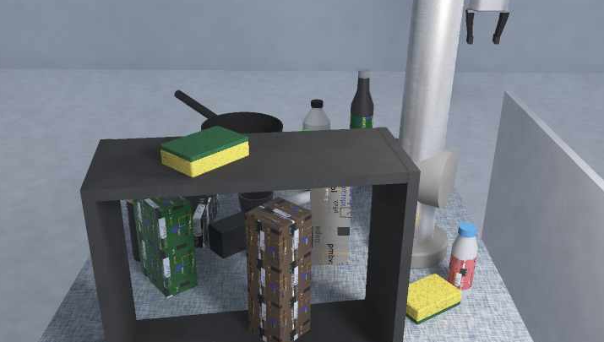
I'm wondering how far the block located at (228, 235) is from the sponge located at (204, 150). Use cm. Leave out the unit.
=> 43.5
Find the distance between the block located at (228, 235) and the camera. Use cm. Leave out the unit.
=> 114.4
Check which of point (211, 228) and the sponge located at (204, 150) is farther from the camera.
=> point (211, 228)
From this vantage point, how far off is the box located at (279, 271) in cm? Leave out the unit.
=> 84.3
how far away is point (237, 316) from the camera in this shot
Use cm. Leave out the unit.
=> 97.8
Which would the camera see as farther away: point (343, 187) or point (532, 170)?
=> point (532, 170)
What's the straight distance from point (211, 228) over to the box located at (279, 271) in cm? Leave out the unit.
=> 34.6
